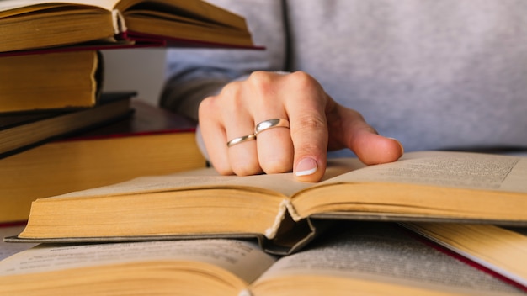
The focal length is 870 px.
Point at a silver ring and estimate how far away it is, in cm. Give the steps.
Pixel: (271, 124)
Edge pixels: (254, 129), (288, 121)
Span in pixels = √((288 - 254)² + (129 - 121)²) = 35 px
Physical span ≈ 1.9 cm
Depth = focal length × physical span / span in pixels = 870 × 1.9 / 35 = 47.2 cm
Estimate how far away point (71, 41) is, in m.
0.487
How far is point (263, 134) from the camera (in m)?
0.476
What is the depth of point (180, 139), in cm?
58.0
